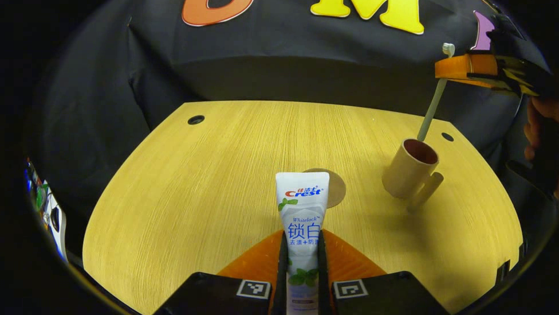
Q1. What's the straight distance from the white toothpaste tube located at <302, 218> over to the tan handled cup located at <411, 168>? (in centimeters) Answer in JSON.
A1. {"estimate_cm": 19}

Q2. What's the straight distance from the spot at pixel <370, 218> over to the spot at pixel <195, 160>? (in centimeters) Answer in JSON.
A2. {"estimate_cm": 33}

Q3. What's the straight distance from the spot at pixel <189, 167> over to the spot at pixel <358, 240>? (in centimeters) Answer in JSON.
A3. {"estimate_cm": 32}

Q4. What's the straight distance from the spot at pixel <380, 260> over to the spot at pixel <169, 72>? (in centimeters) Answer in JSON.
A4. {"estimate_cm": 74}

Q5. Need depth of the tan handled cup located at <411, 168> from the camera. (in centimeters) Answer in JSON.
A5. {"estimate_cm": 21}

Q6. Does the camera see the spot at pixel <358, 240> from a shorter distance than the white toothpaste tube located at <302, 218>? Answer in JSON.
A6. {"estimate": false}

